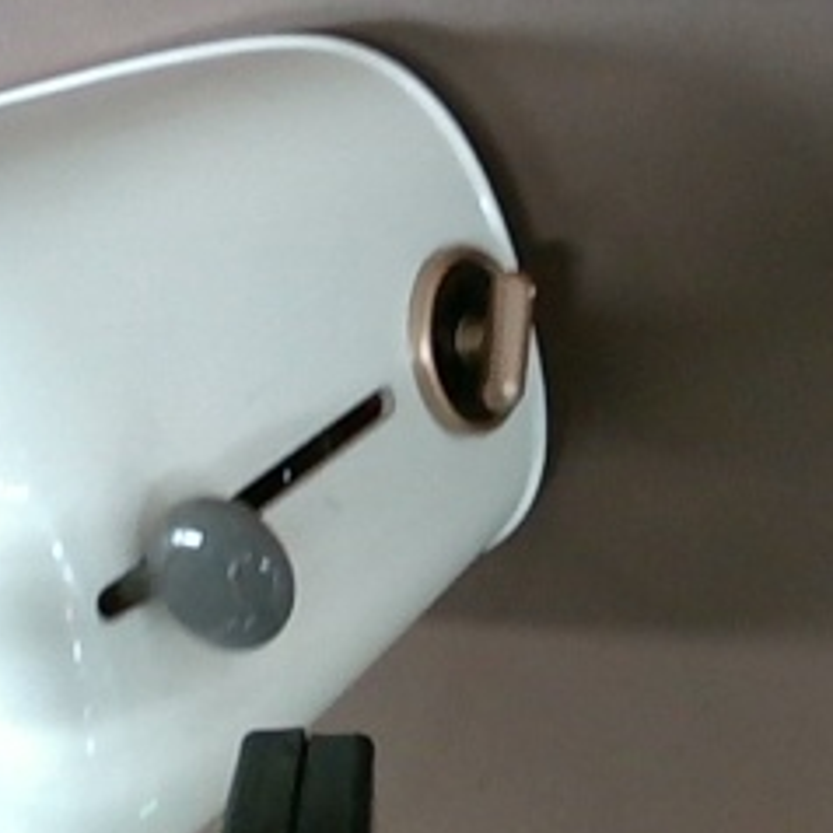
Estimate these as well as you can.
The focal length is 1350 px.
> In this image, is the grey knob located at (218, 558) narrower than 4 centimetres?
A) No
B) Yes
B
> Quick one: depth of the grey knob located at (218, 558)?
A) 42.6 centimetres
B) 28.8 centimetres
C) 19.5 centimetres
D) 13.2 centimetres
C
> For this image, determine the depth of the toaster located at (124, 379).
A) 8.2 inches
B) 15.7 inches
A
